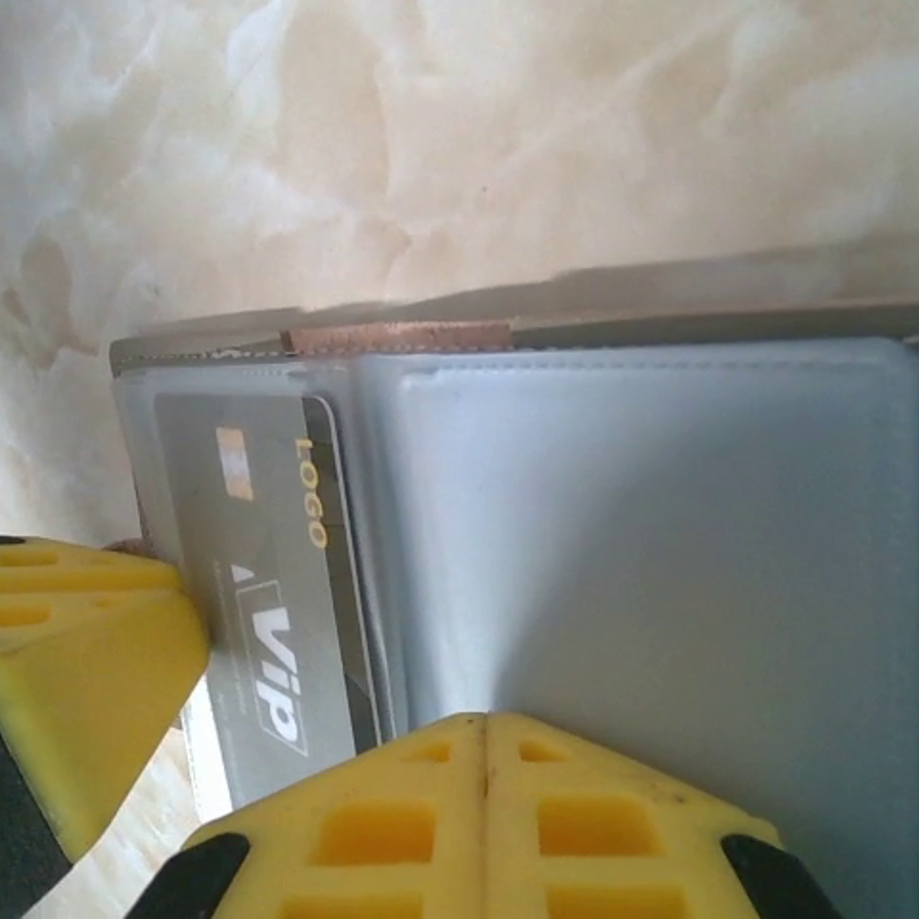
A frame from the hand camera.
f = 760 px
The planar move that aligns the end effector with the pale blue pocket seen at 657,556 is 2 cm to the right and 3 cm up.
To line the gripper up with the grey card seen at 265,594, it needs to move 4 cm to the left.
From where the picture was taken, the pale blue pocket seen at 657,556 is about 8 cm away.
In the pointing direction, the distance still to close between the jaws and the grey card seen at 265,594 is 3 cm.
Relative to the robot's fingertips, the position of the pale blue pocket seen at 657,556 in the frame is higher.
